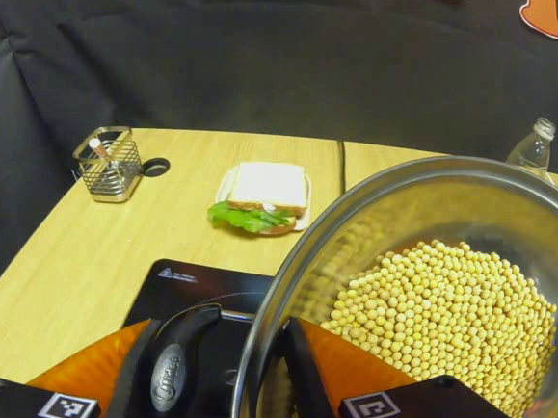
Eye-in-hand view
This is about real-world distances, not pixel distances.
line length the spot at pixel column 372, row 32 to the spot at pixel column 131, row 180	20.1 in.
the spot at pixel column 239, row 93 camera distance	23.0 in.
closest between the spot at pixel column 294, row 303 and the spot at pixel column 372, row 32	The spot at pixel column 294, row 303.
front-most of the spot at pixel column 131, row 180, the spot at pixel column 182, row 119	The spot at pixel column 131, row 180.
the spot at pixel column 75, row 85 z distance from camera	23.3 in.
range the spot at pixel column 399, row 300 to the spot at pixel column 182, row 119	25.1 in.
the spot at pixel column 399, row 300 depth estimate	7.0 in.
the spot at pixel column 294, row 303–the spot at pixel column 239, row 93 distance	21.6 in.
